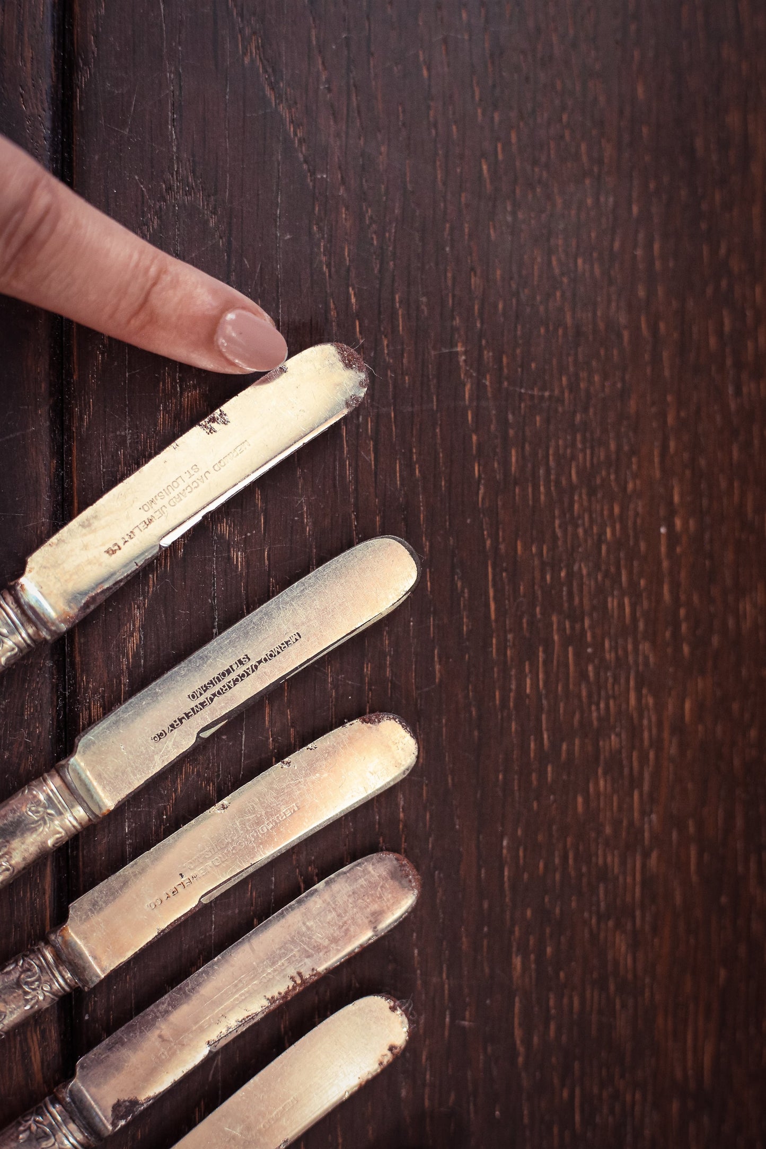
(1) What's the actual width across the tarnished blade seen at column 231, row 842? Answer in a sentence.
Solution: A grasp on the tarnished blade seen at column 231, row 842 requires a jaw opening of about 1.2 centimeters.
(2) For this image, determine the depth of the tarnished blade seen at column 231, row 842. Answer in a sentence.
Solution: The picture puts the tarnished blade seen at column 231, row 842 at a depth of 17.7 centimeters.
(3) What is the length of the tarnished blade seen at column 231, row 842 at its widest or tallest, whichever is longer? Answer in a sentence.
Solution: The estimate for the length of the tarnished blade seen at column 231, row 842 is 7.0 centimeters.
